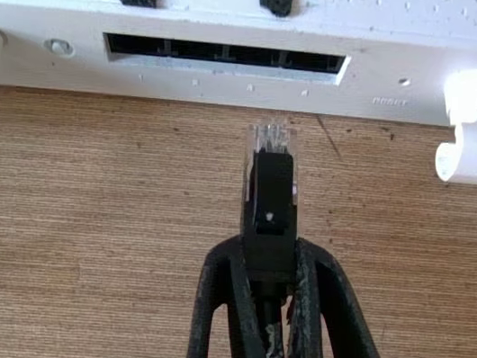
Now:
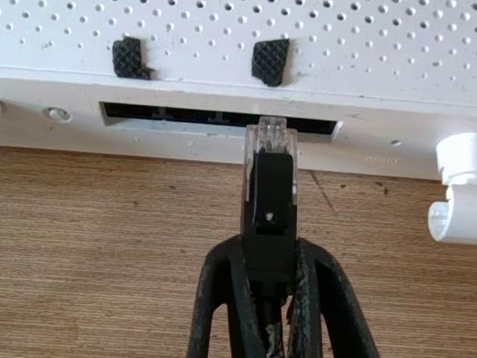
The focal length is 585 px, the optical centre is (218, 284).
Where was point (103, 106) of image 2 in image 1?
[107, 38]
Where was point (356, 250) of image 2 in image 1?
[362, 195]
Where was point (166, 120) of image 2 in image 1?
[172, 57]
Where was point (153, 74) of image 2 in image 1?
[159, 2]
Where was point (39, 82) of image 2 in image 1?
[42, 9]
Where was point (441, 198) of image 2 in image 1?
[449, 139]
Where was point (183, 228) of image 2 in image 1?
[186, 169]
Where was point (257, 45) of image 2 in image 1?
out of view
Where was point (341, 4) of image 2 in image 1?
out of view
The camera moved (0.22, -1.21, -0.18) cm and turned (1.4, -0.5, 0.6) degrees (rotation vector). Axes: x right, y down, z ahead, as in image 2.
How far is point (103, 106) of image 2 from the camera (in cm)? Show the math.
In image 1: (107, 38)
Lens distortion: small
With the camera's turn undone = (107, 38) rotated by (-1.4, 0.5, -0.6) degrees = (111, 56)
Disparity in y = 56 − 106 = -50 px
Pixels from centre = 56 − 284 = -228 px
Depth = (focal length × move down − pixels from centre × move ahead) ÷ disparity = (585 × (-1.21) − (-228) × (-0.18)) ÷ (-50) = (-707.85 − 41.04) ÷ (-50) = -748.89 ÷ (-50) = 15.0 cm
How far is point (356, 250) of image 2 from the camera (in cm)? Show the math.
In image 1: (362, 195)
Lens distortion: small
With the camera's turn undone = (362, 195) rotated by (-1.4, 0.5, -0.6) degrees = (366, 208)
Disparity in y = 208 − 250 = -42 px
Pixels from centre = 208 − 284 = -76 px
Depth = (focal length × move down − pixels from centre × move ahead) ÷ disparity = (585 × (-1.21) − (-76) × (-0.18)) ÷ (-42) = (-707.85 − 13.68) ÷ (-42) = -721.53 ÷ (-42) = 17.2 cm
